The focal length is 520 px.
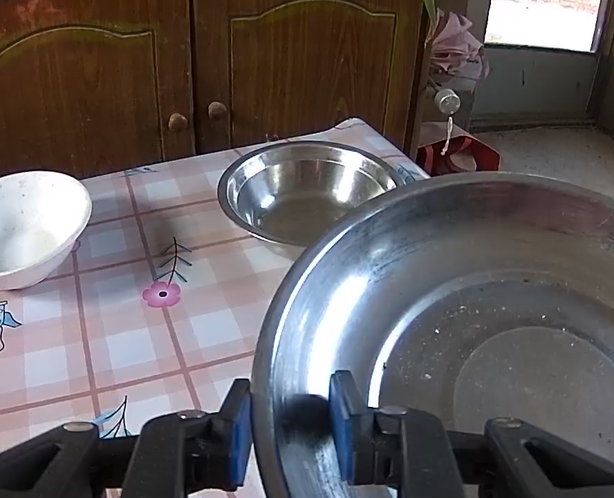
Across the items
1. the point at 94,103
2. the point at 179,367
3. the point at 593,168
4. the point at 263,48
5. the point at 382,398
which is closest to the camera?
the point at 382,398

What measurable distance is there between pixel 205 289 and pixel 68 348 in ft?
0.401

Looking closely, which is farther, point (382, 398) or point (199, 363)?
point (199, 363)

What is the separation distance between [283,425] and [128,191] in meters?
0.441

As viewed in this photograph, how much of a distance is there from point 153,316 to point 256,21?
47.4 centimetres

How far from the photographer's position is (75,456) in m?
0.079

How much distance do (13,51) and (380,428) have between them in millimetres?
676

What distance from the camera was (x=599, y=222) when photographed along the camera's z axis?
205 millimetres

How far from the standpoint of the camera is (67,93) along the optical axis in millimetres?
626

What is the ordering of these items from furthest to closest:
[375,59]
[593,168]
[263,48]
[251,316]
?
[593,168]
[375,59]
[263,48]
[251,316]

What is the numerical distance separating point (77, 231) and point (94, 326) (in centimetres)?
7.8

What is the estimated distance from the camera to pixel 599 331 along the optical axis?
191 mm

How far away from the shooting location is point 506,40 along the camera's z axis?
1722 millimetres

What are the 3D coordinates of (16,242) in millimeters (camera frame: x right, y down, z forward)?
(-278, -9, 440)

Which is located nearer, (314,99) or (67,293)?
(67,293)

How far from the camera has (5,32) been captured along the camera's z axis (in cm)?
54.1

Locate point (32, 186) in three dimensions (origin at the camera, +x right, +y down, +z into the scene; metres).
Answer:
(-0.264, -0.063, 0.447)

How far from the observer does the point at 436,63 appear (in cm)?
98.0

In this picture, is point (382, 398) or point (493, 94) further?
point (493, 94)

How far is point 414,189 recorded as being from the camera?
20.8 centimetres

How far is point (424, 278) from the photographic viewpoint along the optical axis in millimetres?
205

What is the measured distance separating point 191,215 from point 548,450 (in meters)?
0.452

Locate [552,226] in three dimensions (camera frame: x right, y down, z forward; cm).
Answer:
(10.9, -1.1, 21.2)
